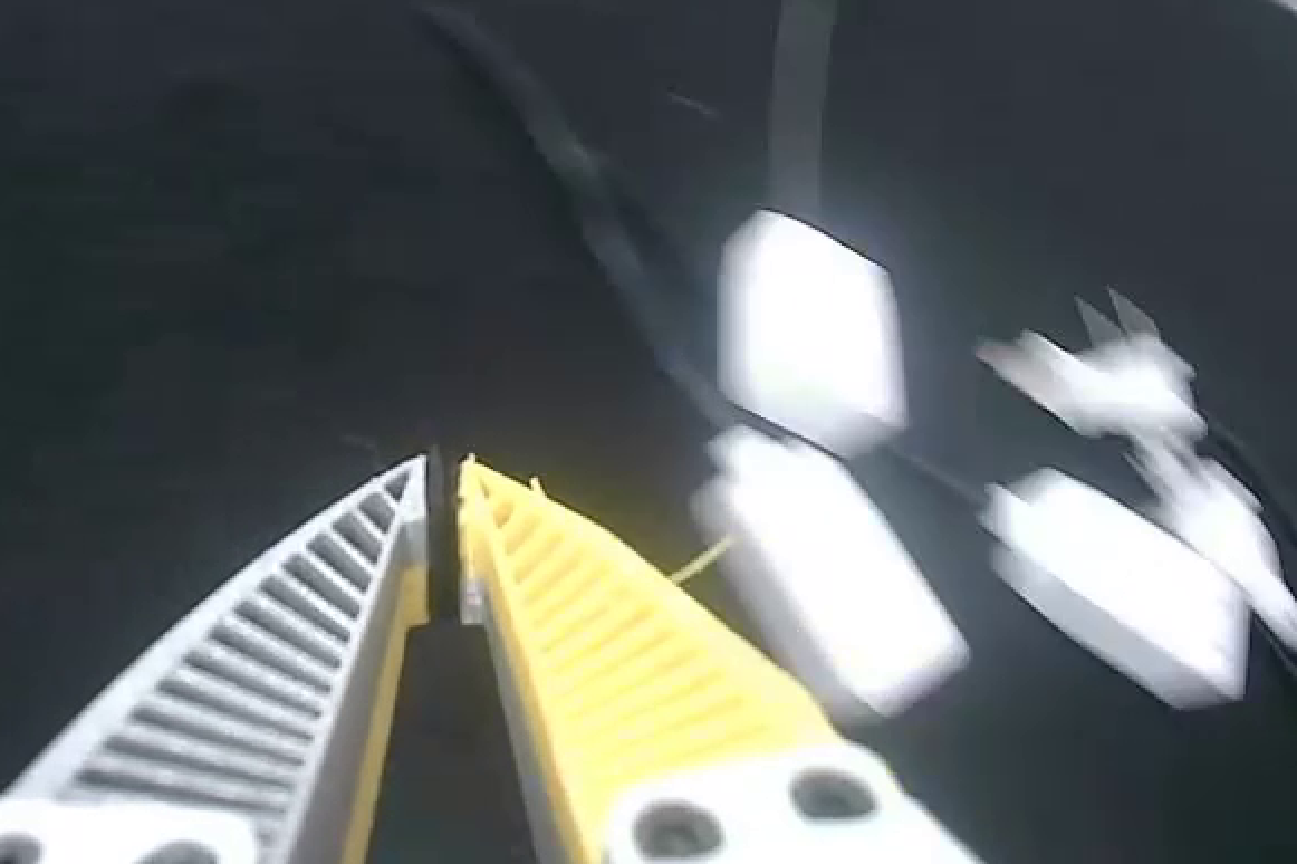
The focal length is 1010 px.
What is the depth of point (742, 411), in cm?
23.0
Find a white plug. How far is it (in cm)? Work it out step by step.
Location: (838, 597)
Opposite edges: (728, 434), (908, 703)
Span in pixels = √((908 - 728)² + (703 - 434)²) = 324 px
Actual span ≈ 6.4 cm
Depth = focal length · actual span / span in pixels = 1010 · 6.4 / 324 = 20.0 cm
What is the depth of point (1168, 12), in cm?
38.1
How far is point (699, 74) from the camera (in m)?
0.277
